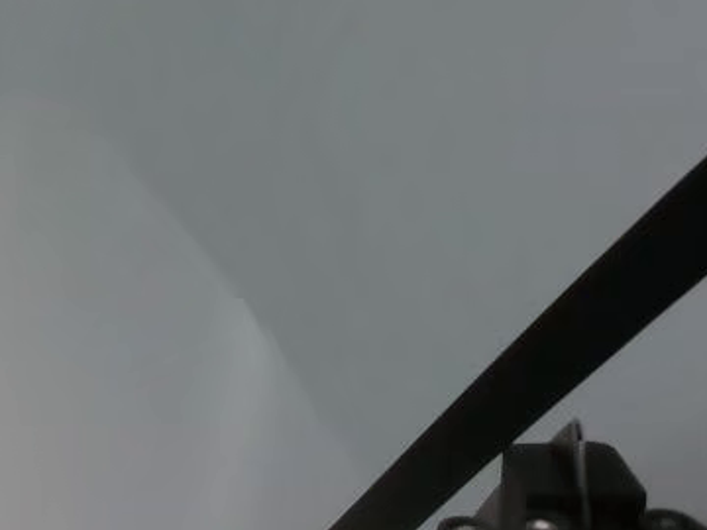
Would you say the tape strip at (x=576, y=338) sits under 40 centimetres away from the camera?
Yes.

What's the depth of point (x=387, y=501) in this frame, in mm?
Roughly 298 millimetres.

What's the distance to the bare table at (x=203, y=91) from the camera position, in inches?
Roughly 12.9 inches.

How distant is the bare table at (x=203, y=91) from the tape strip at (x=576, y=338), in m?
Roughly 0.137 metres.

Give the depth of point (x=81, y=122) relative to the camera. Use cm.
Roughly 39.3 centimetres.

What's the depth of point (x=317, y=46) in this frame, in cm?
Roughly 28.7 centimetres.

